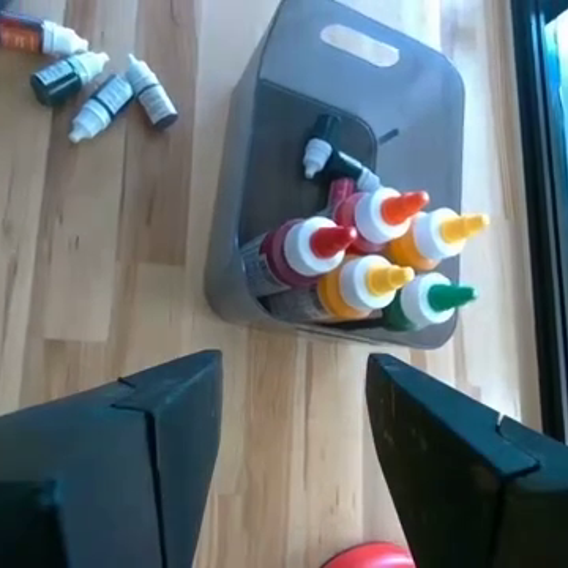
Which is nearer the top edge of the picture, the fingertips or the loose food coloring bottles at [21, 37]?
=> the loose food coloring bottles at [21, 37]
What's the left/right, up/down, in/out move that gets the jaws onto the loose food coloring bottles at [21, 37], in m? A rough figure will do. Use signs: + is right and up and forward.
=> (-0.14, 0.09, 0.22)
